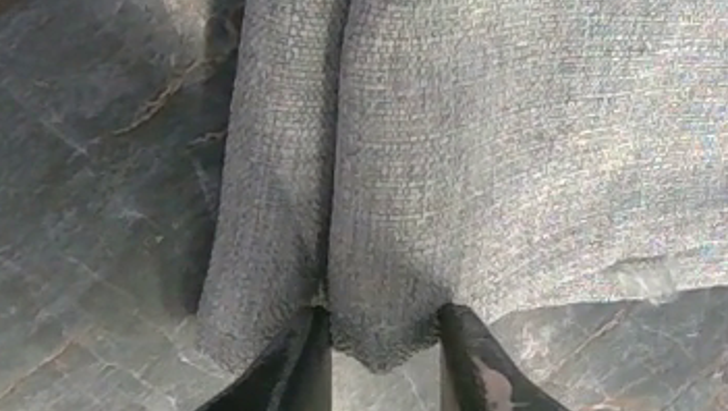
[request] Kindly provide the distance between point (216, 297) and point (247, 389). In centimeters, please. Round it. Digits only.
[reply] 5
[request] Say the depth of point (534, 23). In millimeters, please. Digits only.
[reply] 151
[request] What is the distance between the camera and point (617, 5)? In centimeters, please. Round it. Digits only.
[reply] 16
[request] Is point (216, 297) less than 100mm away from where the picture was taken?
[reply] no
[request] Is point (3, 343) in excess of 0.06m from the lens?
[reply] yes
